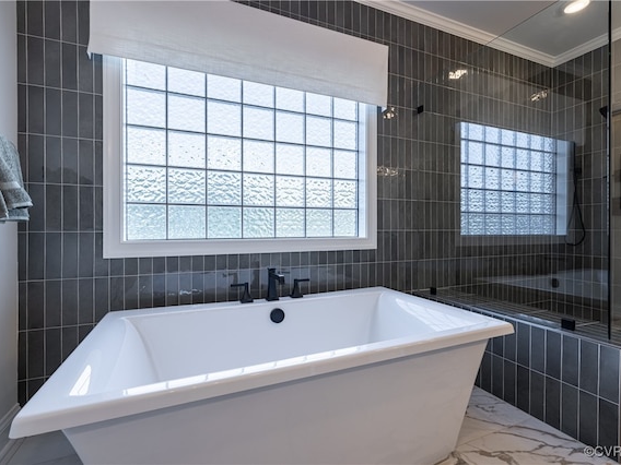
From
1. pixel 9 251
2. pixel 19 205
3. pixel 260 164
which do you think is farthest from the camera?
pixel 260 164

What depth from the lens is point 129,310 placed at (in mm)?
1733

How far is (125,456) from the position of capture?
84 cm

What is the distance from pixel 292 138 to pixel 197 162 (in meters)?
0.69

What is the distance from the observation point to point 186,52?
5.80 feet

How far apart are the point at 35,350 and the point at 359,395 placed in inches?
66.5

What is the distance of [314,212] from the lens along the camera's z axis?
2328 millimetres

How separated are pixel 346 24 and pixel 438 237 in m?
1.82

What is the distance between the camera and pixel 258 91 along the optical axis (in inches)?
83.9

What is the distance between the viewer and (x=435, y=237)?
2.69 meters

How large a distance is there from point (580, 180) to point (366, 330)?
80.1 inches

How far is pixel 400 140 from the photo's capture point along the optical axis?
255 cm

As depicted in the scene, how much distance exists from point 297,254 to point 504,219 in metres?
1.85

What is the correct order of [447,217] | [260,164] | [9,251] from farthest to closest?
1. [447,217]
2. [260,164]
3. [9,251]

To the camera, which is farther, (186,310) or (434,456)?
(186,310)

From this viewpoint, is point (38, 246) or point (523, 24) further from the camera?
point (523, 24)

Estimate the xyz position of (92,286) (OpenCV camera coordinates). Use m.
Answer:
(-1.20, 0.30, 1.69)

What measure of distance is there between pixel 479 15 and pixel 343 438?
3.21 m

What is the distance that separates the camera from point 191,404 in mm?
873

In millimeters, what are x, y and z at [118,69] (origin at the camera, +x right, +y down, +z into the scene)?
(-1078, -918, 1730)

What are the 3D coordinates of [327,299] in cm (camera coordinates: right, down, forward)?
(11, 44, 203)

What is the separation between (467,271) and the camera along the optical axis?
2685 mm

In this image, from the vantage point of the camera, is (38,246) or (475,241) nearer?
(38,246)
